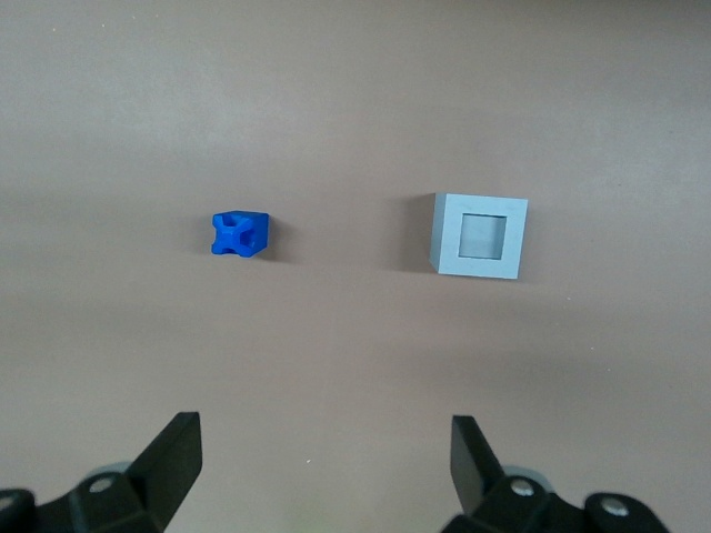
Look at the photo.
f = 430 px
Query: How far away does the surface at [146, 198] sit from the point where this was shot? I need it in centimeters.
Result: 55 cm
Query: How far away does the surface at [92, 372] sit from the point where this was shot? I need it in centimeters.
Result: 60 cm
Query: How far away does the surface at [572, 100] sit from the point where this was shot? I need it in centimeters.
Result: 53 cm
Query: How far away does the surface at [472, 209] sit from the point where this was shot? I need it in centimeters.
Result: 47 cm
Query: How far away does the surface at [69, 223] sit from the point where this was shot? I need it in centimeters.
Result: 56 cm
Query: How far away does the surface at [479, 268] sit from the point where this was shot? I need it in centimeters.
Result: 49 cm
